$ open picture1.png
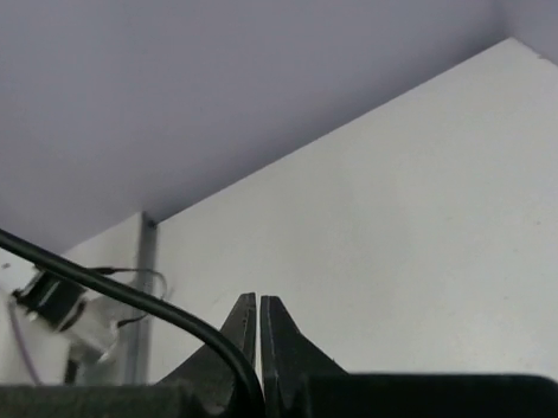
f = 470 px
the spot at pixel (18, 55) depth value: 718 mm
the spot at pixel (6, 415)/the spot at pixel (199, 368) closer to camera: the spot at pixel (6, 415)
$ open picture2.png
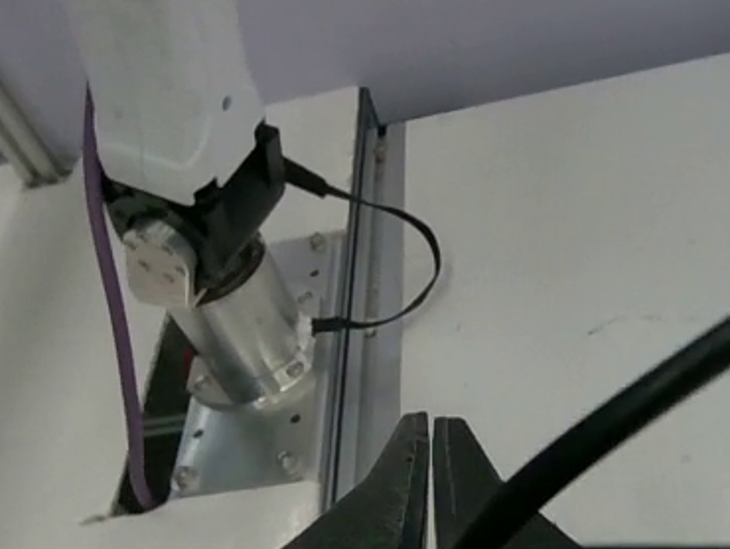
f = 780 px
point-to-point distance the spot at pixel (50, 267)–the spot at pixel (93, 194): 287 mm
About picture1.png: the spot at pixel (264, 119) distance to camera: 848 mm
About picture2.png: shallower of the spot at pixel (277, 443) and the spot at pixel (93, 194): the spot at pixel (93, 194)
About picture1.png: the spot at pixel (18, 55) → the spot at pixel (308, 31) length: 459 mm
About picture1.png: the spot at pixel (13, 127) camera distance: 788 mm
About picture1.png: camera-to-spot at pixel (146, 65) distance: 759 mm
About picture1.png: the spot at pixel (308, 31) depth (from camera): 765 mm
